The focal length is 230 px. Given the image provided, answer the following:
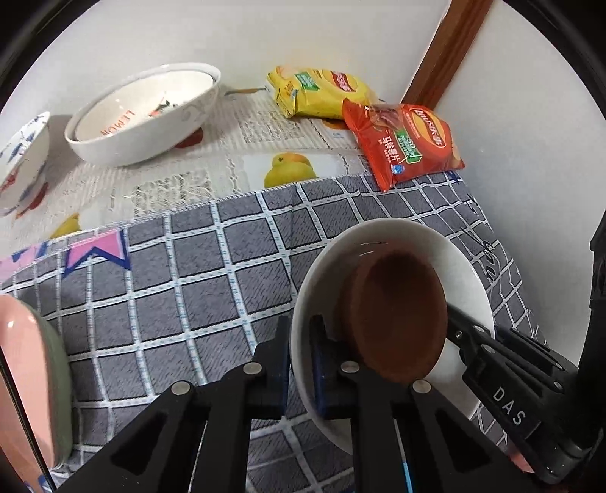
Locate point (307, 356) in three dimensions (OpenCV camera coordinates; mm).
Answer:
(3, 37, 88)

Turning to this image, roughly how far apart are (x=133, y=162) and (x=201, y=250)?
0.425 ft

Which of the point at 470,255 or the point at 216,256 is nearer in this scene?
the point at 216,256

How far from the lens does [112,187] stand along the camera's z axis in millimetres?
174

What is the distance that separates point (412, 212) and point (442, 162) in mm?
98

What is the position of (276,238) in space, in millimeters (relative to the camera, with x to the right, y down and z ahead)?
(-18, -20, 186)

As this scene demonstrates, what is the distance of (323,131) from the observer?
273 millimetres

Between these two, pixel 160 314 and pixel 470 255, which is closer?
pixel 160 314

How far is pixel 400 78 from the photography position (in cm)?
36.0

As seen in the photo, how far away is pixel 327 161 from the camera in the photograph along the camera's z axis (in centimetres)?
23.8

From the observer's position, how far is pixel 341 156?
246 millimetres

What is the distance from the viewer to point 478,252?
22.0 centimetres

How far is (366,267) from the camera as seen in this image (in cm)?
10.3

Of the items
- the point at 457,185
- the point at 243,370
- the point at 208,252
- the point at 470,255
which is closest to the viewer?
the point at 243,370

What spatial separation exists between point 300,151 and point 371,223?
0.569ft

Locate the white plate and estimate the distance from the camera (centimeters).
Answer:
(460, 262), 11.7 centimeters

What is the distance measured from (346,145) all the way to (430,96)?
348mm

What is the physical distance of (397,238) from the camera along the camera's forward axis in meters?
0.12

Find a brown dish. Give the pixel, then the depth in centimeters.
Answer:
(398, 307), 12.5 centimeters
